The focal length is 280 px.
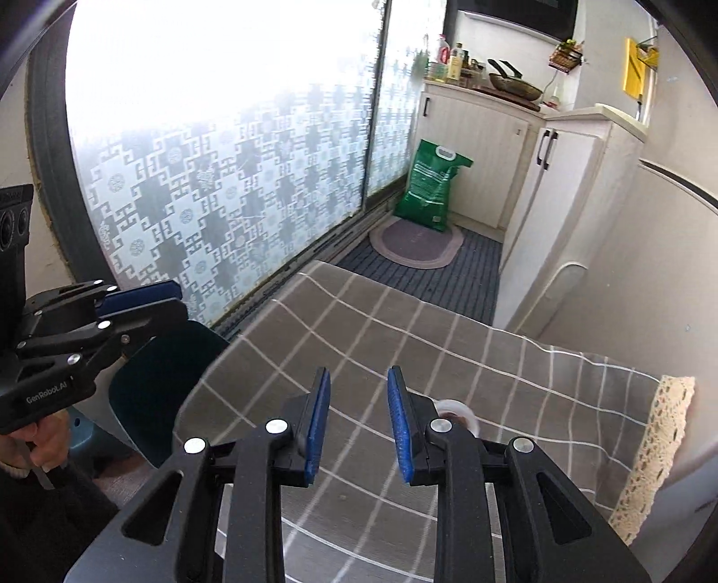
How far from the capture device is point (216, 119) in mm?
355

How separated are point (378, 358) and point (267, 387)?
0.08m

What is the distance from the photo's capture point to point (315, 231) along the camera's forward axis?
2.750 feet

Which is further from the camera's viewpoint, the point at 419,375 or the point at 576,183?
the point at 576,183

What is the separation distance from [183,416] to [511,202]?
56.71 inches

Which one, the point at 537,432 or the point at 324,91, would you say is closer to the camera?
the point at 537,432

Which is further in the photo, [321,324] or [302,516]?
[321,324]

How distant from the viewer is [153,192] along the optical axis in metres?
0.32

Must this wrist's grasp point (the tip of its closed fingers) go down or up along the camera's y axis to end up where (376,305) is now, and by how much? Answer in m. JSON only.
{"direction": "up", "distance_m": 0.034}

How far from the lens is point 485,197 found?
3.914 feet

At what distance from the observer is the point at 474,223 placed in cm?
131.3

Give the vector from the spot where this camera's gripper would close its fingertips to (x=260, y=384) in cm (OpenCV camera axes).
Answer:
(-6.3, 1.5, 3.2)

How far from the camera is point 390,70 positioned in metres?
0.78

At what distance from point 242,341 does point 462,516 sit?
0.16m

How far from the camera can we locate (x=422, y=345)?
0.21m

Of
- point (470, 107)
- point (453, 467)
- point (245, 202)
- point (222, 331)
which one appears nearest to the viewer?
point (453, 467)

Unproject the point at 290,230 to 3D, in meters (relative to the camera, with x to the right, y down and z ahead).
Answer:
(-0.183, -0.197, 0.717)

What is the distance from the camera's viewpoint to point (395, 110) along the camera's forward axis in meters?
1.00

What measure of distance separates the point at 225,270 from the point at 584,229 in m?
0.74

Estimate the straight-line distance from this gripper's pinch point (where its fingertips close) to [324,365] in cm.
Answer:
6.6

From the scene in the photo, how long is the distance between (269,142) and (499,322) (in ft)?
2.43

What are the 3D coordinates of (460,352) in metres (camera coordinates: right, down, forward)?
(0.080, 0.039, 0.202)

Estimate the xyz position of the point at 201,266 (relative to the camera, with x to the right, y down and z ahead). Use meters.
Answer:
(-0.315, -0.074, 0.488)

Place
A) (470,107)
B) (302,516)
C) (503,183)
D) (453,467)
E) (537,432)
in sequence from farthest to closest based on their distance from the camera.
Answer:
1. (503,183)
2. (470,107)
3. (537,432)
4. (302,516)
5. (453,467)

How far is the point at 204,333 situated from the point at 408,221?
3.711 ft

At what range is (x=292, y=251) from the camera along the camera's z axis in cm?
77.3

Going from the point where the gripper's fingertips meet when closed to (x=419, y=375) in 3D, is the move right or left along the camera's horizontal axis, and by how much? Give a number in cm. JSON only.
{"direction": "right", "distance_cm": 4.4}
